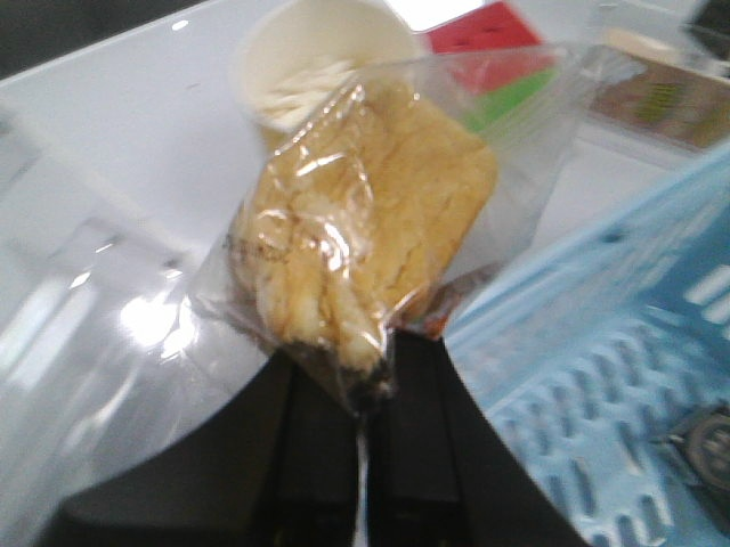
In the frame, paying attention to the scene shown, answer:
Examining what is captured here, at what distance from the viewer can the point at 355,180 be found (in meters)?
0.126

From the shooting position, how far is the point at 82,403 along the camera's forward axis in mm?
437

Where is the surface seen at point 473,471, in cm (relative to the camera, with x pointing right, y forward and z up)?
(1.4, 7.4, -3.0)

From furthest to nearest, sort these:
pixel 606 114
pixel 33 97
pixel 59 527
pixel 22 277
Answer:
pixel 33 97, pixel 606 114, pixel 22 277, pixel 59 527

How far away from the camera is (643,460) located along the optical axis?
1.320 feet

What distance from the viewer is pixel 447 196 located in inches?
4.99

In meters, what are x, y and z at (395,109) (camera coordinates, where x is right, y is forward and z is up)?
(0.008, 0.145, 0.036)

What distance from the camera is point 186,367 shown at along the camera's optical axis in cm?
44.9

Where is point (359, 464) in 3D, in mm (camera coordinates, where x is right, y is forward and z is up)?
(-1, 88, -34)

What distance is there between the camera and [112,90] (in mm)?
589

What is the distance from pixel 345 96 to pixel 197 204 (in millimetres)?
406

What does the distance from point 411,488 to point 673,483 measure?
409 mm

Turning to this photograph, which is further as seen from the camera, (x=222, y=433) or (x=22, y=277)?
(x=22, y=277)

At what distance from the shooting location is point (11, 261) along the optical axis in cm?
49.4

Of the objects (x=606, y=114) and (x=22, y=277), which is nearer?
(x=22, y=277)

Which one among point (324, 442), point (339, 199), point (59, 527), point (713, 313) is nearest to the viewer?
point (59, 527)

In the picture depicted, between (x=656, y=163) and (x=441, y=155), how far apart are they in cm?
47.4

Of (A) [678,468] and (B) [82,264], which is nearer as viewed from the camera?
(A) [678,468]

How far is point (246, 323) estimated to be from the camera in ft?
0.377

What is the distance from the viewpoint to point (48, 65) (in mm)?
607

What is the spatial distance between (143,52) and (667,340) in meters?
0.584

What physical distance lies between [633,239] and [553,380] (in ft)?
0.538

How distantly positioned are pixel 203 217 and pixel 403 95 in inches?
15.80
